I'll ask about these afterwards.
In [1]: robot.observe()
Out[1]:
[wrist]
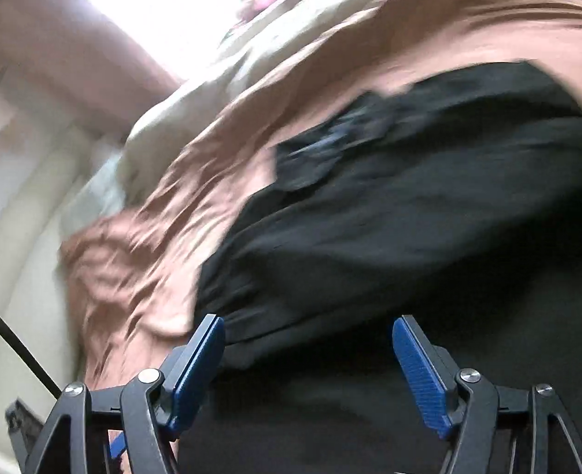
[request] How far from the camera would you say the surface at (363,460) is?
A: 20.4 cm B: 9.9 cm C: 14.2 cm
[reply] C: 14.2 cm
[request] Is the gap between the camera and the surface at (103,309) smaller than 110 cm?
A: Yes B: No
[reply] A: Yes
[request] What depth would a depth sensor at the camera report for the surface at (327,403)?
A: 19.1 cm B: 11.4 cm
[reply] A: 19.1 cm
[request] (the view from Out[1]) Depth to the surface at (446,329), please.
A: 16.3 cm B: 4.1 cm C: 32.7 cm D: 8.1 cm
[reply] A: 16.3 cm
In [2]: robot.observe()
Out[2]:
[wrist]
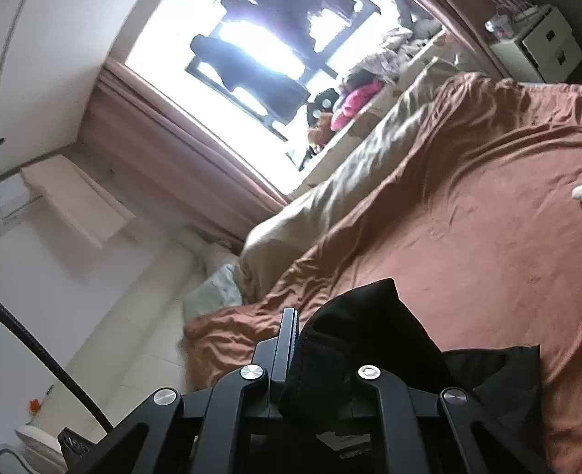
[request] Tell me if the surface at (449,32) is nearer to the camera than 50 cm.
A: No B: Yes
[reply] A: No
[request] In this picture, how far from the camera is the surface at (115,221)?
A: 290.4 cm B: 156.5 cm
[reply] B: 156.5 cm
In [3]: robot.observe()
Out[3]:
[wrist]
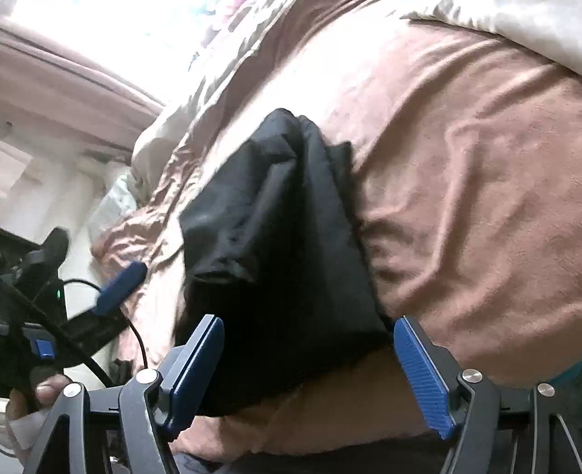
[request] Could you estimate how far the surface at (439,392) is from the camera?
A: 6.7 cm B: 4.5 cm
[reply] A: 6.7 cm
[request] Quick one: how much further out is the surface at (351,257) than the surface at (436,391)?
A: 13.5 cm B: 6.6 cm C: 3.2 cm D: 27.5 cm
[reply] A: 13.5 cm
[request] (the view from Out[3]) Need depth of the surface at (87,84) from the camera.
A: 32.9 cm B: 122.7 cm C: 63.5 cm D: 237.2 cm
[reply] B: 122.7 cm
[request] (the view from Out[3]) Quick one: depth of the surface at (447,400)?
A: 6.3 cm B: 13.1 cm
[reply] A: 6.3 cm
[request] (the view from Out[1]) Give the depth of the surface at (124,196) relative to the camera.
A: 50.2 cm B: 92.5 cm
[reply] B: 92.5 cm
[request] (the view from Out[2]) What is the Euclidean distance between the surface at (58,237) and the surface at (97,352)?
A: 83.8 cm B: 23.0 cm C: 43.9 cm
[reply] A: 83.8 cm
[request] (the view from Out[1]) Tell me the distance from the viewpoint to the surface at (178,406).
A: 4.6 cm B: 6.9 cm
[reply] B: 6.9 cm
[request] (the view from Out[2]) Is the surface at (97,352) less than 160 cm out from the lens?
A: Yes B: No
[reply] A: Yes
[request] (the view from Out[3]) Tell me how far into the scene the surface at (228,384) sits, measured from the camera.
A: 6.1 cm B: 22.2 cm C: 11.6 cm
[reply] B: 22.2 cm
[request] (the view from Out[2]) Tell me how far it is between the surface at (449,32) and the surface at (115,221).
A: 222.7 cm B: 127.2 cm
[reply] A: 222.7 cm
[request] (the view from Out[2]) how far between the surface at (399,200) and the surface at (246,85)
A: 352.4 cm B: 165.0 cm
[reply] B: 165.0 cm
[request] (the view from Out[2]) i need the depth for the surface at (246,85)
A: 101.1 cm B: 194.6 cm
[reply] B: 194.6 cm
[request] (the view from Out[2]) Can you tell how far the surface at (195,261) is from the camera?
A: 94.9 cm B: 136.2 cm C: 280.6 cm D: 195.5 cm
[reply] D: 195.5 cm
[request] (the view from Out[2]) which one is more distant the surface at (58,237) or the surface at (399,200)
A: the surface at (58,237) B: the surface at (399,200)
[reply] A: the surface at (58,237)
